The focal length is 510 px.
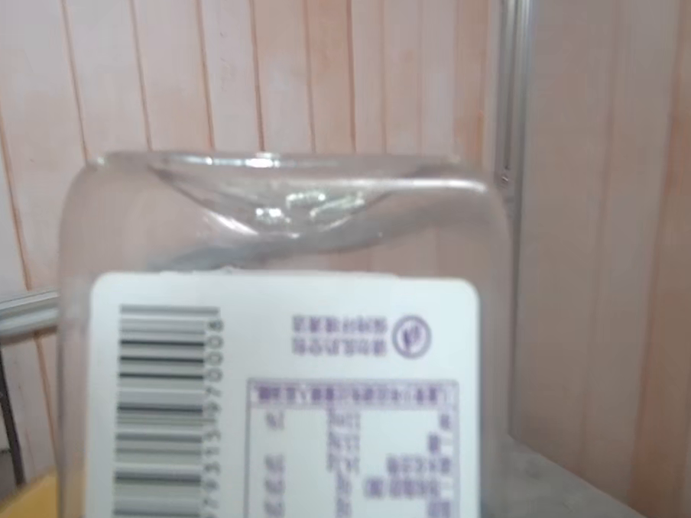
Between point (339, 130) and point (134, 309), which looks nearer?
point (134, 309)

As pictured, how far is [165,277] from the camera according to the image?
2.52 inches

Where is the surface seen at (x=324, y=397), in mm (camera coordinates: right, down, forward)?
(-3, 16, 66)

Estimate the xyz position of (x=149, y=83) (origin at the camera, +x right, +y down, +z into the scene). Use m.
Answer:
(-0.215, -0.178, 0.525)

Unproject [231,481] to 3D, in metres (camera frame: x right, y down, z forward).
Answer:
(-0.015, 0.026, 0.064)

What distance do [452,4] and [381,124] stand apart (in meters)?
0.20

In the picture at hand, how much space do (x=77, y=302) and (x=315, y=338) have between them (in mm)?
31

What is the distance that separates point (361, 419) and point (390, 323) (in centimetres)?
1.2

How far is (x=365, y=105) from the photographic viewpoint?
0.70 m

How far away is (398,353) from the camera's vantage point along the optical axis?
6.7 cm

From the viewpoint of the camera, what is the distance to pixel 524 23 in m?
0.79

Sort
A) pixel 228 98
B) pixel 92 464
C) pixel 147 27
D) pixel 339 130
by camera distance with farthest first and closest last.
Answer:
pixel 339 130
pixel 228 98
pixel 147 27
pixel 92 464

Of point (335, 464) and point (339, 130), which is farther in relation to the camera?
point (339, 130)

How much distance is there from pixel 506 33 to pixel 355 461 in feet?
2.76

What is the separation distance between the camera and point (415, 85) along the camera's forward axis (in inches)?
29.13

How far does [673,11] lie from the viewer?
2.181 ft

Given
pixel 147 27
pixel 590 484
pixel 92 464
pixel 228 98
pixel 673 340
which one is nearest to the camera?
pixel 92 464

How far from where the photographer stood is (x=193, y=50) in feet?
1.80

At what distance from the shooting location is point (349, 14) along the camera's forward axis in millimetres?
657

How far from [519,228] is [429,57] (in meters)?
0.31

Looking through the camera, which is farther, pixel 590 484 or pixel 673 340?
pixel 590 484

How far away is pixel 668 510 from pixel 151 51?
0.89 meters

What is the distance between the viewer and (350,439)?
66 millimetres
